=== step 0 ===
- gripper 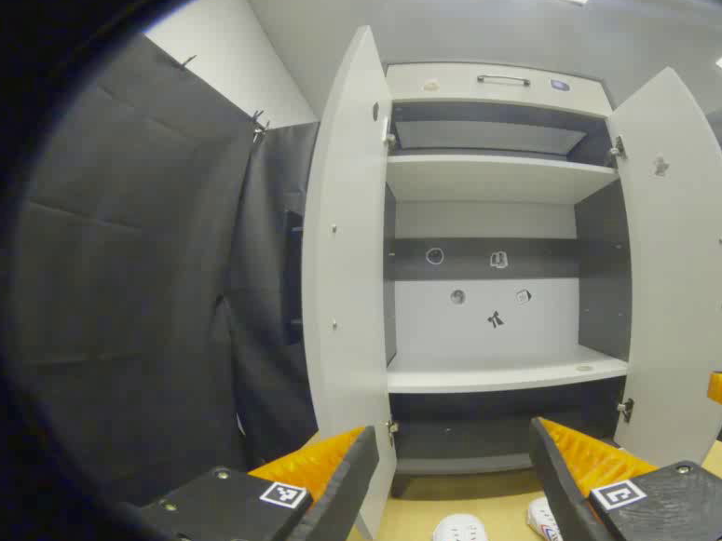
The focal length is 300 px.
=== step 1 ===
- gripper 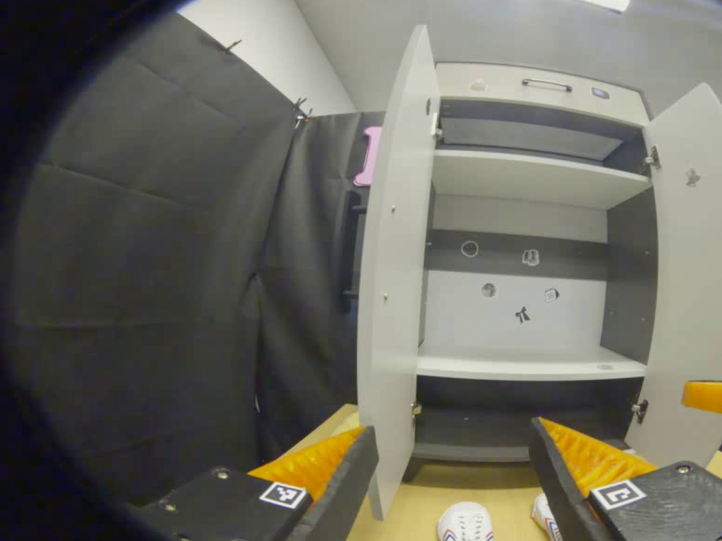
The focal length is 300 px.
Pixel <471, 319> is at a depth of 72.6 centimetres.
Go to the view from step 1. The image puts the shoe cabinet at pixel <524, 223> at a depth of 69.2 centimetres.
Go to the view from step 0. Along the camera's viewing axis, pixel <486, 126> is 59.7 centimetres out.
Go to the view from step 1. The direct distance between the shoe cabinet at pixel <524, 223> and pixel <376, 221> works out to 59.3 centimetres.
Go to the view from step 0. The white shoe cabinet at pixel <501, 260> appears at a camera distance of 69.3 centimetres.
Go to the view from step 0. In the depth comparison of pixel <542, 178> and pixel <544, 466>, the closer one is pixel <544, 466>.
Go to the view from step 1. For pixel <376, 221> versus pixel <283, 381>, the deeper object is pixel <283, 381>.
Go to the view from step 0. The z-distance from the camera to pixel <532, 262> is 66.9 centimetres.
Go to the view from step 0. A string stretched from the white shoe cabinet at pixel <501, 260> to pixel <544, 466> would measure 68.2 centimetres.
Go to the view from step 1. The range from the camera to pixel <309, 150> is 101.4 centimetres.
